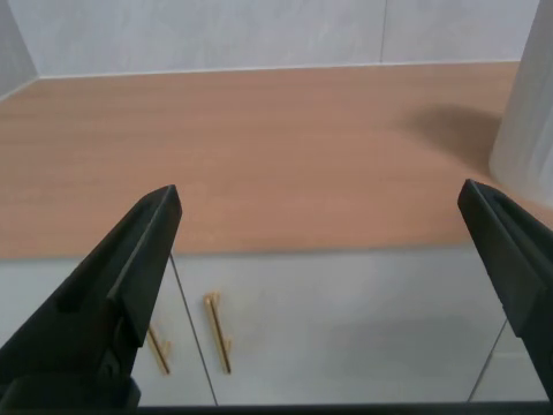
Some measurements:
**Who is nearer to the camera, pixel (x=12, y=150) or pixel (x=477, y=273)?
(1) pixel (x=477, y=273)
(2) pixel (x=12, y=150)**
1

**Distance from camera: which is greater, pixel (x=402, y=244) or pixel (x=252, y=65)?
(1) pixel (x=252, y=65)
(2) pixel (x=402, y=244)**
1

**Farther one, pixel (x=447, y=106) or pixel (x=289, y=369)?
(1) pixel (x=289, y=369)
(2) pixel (x=447, y=106)**
2

**Can you tell how far pixel (x=236, y=255) is from the camera?
(1) 366 mm
(2) 555 mm**
1

**how far is it pixel (x=402, y=244) to pixel (x=236, y=255)
(1) 103 mm
(2) 159 mm**
2

**Tell me how far it is between pixel (x=447, y=106) and pixel (x=477, y=273).
(1) 768 mm
(2) 223 mm
(3) 337 mm
(4) 509 mm**
3

